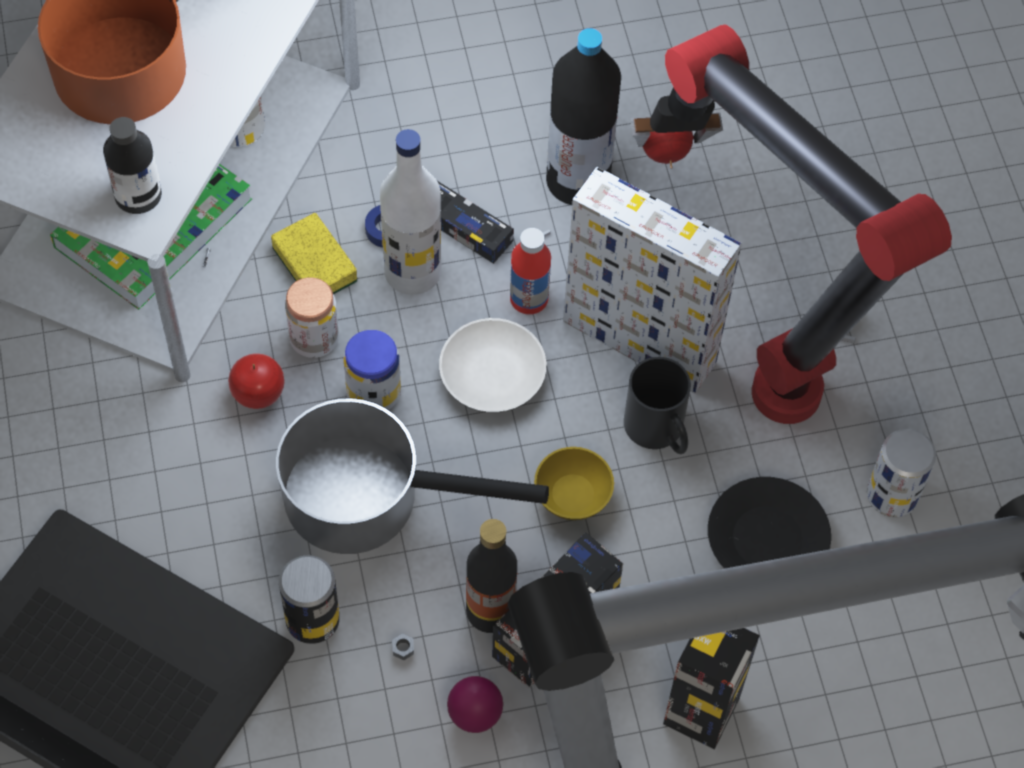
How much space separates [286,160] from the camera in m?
2.964

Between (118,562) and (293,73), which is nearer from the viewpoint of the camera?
(118,562)

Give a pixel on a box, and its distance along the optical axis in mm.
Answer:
(709,684), 2426 mm

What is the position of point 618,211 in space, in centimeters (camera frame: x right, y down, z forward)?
(12.7, -20.6, 259.8)

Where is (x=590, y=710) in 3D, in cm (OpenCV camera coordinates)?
(7.3, 30.4, 202.6)

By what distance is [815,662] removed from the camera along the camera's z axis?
8.654 feet

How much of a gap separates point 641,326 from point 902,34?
0.676 meters

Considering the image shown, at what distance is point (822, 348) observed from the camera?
8.551ft

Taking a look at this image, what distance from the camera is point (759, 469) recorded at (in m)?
2.762

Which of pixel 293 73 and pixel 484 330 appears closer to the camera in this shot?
pixel 484 330

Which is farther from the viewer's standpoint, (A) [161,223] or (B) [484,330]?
(B) [484,330]

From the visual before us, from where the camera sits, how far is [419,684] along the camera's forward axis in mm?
2613

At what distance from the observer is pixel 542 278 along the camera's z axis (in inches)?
110.00

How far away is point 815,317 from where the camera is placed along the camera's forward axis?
2556 mm

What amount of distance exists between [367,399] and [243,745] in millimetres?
465

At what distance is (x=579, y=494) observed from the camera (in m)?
2.735

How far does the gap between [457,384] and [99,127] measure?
55.5cm

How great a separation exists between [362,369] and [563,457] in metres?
0.277
